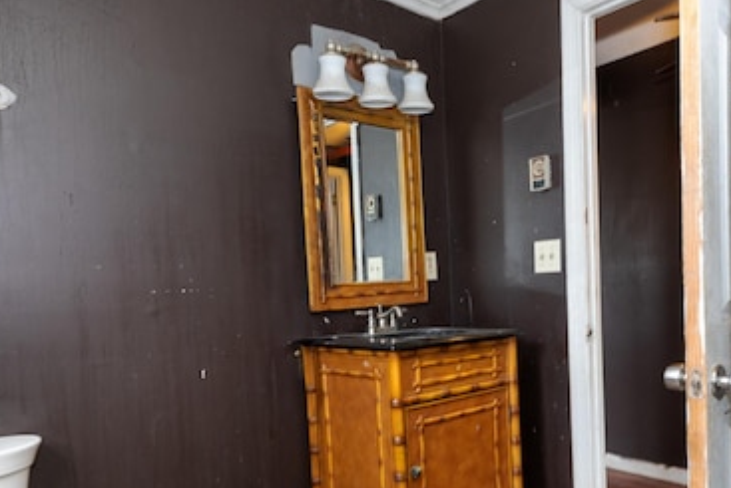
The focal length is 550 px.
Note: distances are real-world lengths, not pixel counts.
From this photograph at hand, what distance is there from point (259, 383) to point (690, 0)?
1.65 m

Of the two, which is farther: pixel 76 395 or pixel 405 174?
pixel 405 174

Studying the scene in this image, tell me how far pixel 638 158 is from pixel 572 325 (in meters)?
1.46

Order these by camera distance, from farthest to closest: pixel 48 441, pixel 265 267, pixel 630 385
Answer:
pixel 630 385 → pixel 265 267 → pixel 48 441

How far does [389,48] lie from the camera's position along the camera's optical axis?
7.82 ft

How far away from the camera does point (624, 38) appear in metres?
2.85

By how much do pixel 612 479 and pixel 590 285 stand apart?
5.22ft

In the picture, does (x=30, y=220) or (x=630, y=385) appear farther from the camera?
(x=630, y=385)

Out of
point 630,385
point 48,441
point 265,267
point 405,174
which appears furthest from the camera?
point 630,385

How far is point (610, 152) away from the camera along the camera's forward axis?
307cm

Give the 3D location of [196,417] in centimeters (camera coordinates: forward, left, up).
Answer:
(179, 53, -57)

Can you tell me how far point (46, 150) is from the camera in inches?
66.1

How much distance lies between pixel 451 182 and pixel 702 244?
1.81 metres

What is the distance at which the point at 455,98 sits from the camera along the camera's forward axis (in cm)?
247

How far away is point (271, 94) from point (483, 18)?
37.6 inches

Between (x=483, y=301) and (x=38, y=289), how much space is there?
155 centimetres

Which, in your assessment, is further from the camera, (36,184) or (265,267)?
(265,267)

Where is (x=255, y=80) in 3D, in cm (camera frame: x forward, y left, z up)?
(205, 36, 55)

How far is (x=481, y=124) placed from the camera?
7.68ft

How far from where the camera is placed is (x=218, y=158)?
6.37ft

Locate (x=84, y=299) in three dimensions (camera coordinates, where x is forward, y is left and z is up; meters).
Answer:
(1.68, 0.79, -0.17)

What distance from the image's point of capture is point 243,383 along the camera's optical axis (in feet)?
6.18

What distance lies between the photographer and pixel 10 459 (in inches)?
53.9
